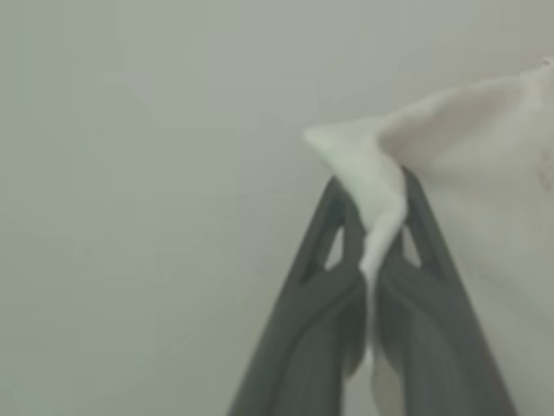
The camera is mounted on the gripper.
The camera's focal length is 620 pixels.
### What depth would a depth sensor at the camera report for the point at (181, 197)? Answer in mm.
307 millimeters.

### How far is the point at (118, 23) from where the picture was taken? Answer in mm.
272 millimeters.

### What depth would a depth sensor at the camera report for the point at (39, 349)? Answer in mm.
341 millimeters.

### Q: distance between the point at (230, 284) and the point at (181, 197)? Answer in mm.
53 millimeters.

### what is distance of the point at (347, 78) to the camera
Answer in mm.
282 millimeters.

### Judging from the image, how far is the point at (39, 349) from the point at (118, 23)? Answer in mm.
170 millimeters.

